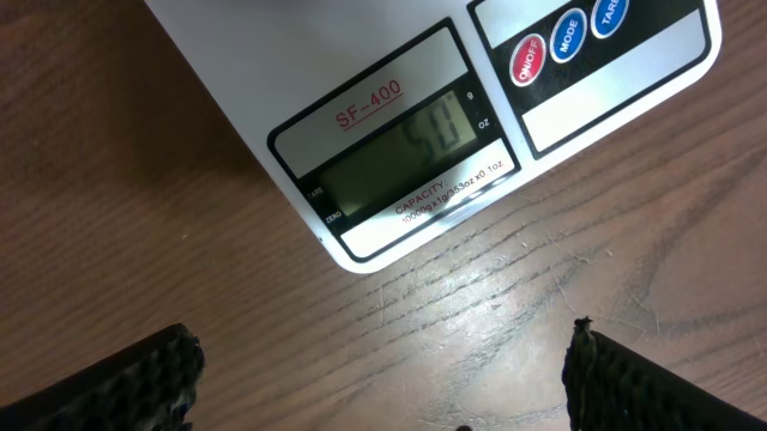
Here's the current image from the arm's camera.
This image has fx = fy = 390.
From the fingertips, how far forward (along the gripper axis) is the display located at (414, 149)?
roughly 2.2 inches
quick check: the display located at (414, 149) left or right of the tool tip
right
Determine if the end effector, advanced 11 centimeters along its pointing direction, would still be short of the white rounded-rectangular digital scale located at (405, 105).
no
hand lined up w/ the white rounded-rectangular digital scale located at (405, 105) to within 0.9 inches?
no
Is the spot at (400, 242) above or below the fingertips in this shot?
above
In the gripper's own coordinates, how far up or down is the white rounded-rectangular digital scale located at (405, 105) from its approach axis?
up: 1.9 inches
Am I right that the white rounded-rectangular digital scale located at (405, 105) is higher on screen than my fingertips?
yes
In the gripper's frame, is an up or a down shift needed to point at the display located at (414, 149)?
up
